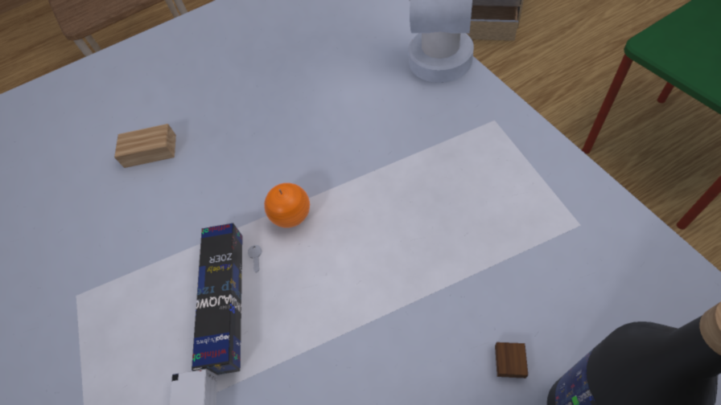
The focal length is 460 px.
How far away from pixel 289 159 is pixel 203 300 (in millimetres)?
258

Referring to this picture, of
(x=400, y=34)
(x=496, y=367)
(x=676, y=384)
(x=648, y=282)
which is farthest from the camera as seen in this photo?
(x=400, y=34)

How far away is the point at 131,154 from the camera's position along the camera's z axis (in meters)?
0.735

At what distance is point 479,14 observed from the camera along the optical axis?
2089mm

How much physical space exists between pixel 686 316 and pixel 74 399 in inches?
28.83

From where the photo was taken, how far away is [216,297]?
572 millimetres

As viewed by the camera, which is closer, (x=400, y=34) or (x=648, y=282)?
(x=648, y=282)

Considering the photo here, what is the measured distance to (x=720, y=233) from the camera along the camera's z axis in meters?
1.424

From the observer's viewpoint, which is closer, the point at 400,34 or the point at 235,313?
the point at 235,313

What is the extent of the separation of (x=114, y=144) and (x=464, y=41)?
2.023ft

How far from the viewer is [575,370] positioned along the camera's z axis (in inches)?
16.18

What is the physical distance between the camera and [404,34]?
33.44 inches

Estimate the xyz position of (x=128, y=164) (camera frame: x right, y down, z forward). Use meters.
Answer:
(-0.377, -0.062, 0.752)

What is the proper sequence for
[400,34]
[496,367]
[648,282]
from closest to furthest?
[496,367], [648,282], [400,34]

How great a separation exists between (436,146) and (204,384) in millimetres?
449

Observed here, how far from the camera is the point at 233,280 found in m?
0.591

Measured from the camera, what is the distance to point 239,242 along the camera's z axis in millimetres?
641

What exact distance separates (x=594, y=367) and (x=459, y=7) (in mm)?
513

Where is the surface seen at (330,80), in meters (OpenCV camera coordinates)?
(-0.053, -0.213, 0.809)

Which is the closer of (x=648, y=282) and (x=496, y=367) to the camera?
(x=496, y=367)

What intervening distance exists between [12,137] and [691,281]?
3.539 feet

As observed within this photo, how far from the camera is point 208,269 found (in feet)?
1.952

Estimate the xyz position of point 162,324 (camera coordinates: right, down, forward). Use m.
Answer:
(-0.258, 0.159, 0.605)
